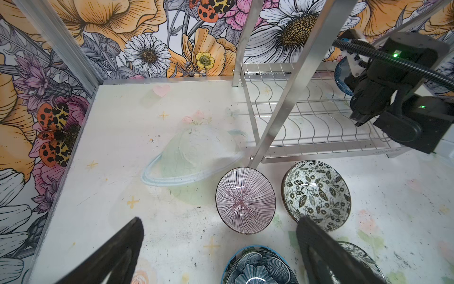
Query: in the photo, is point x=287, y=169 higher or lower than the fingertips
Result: higher
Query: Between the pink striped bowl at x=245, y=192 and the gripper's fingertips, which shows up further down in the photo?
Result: the gripper's fingertips
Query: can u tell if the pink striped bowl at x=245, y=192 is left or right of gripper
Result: right
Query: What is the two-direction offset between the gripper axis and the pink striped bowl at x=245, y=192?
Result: 5.5 centimeters to the right, 17.1 centimeters down
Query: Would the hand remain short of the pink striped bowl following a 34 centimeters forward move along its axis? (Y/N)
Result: N
